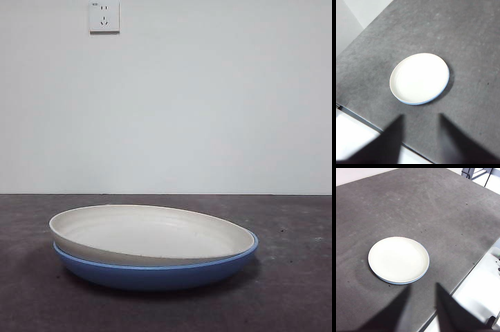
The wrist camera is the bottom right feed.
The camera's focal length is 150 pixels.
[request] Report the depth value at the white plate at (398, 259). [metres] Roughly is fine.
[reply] 0.55 metres
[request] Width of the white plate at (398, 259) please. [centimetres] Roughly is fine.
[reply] 21 centimetres
